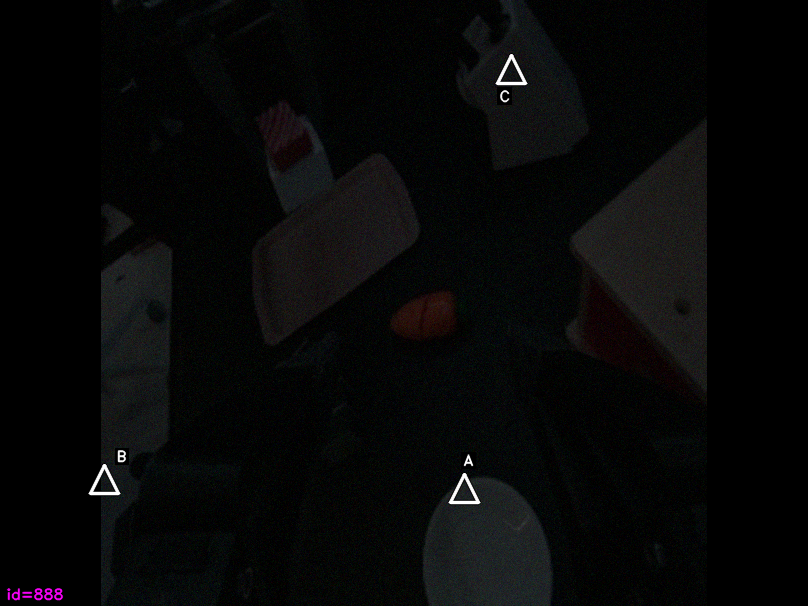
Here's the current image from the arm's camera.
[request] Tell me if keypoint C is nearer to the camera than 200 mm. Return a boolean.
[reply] false
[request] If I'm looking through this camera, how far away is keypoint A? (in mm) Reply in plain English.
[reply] The estimated depth of keypoint A from the camera is 307 mm.
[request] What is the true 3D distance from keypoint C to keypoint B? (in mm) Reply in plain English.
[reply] Keypoint B lies at a distance from keypoint C of about 1661 mm.
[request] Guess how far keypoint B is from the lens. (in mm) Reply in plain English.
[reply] The distance between the camera and keypoint B comes out to 1326 mm.
